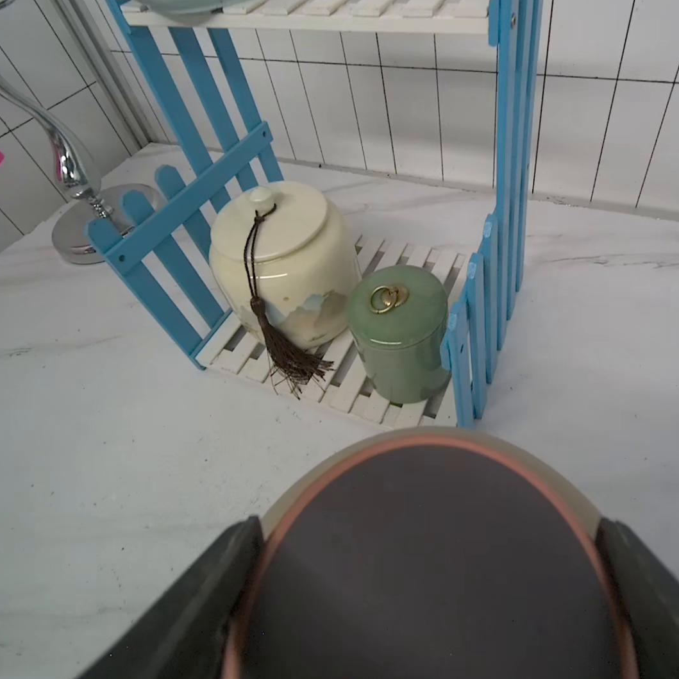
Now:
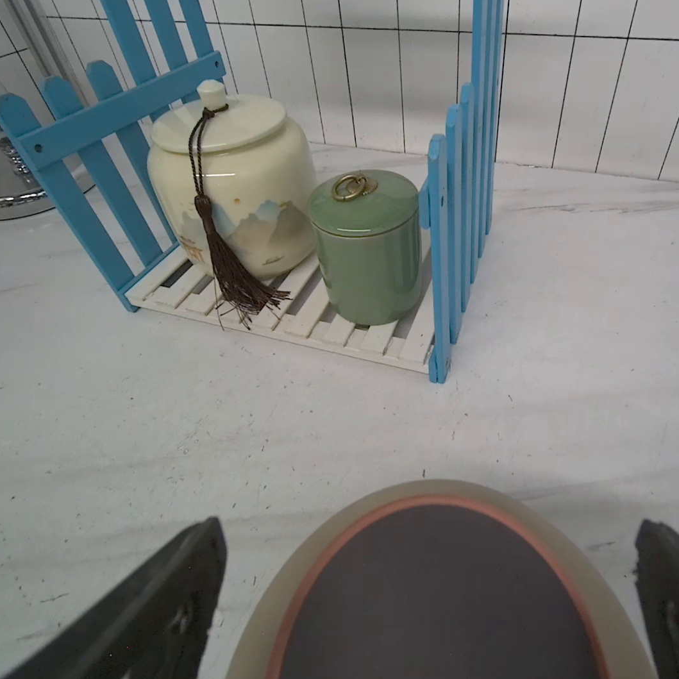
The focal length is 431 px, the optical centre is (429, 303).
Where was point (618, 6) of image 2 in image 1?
[664, 51]
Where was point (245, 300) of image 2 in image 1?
[295, 371]
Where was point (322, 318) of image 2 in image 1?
[362, 391]
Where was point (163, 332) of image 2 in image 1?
[227, 392]
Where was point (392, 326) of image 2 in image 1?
[422, 404]
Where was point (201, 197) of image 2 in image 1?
[256, 299]
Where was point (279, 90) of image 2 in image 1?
[322, 121]
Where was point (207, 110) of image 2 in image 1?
[258, 215]
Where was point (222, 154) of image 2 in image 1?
[273, 261]
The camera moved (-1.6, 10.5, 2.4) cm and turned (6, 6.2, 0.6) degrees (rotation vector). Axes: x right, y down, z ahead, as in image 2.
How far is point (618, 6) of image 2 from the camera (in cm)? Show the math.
In image 1: (664, 51)
Lens distortion: small, but non-square pixels can throw off triangulation
Depth ≈ 46.1 cm
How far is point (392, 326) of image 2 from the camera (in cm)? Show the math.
In image 1: (422, 404)
Lens distortion: small, but non-square pixels can throw off triangulation
Depth ≈ 34.4 cm
